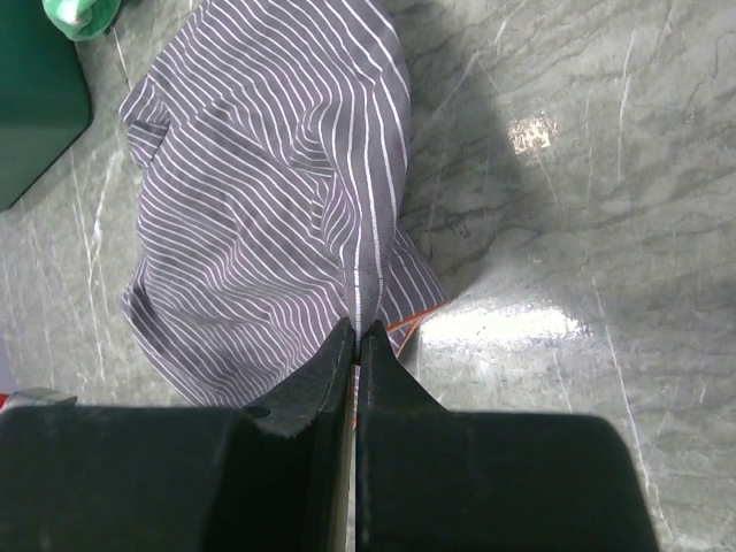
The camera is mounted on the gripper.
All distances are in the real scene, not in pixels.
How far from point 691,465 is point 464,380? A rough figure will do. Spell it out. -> Nine centimetres.
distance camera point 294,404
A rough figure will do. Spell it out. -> Eight centimetres.
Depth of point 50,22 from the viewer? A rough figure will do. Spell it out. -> Thirty-four centimetres.
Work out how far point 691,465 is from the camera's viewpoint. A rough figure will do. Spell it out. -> Seventeen centimetres.
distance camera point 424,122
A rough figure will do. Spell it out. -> Twenty centimetres.
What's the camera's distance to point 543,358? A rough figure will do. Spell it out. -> Nineteen centimetres.
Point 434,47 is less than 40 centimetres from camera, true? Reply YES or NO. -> YES.
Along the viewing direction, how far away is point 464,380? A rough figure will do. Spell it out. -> Twenty-two centimetres.
